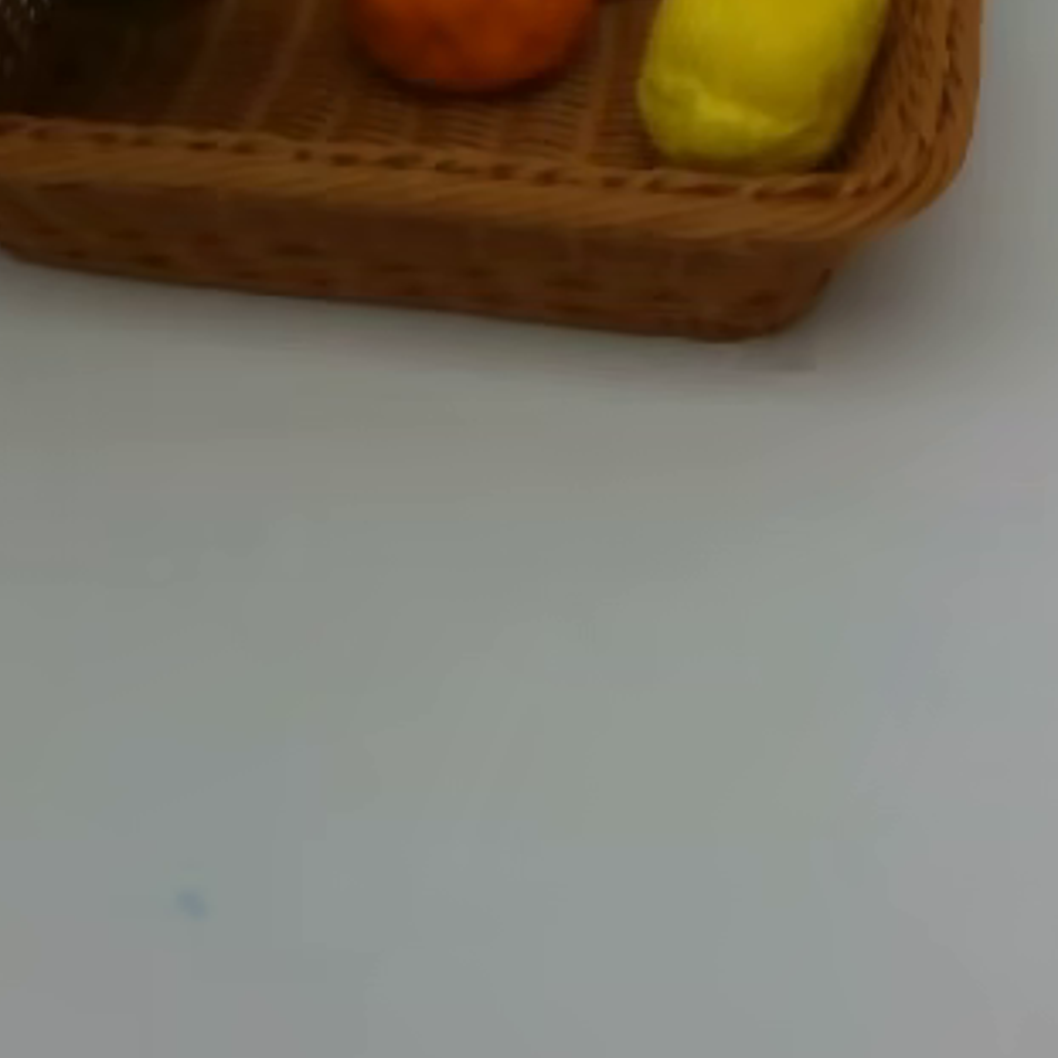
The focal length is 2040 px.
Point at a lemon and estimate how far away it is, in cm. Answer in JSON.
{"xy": [770, 25], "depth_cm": 52.5}
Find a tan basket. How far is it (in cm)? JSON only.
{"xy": [226, 144], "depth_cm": 50.9}
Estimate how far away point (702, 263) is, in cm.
51.0
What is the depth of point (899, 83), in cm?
53.7
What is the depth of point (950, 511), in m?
0.500
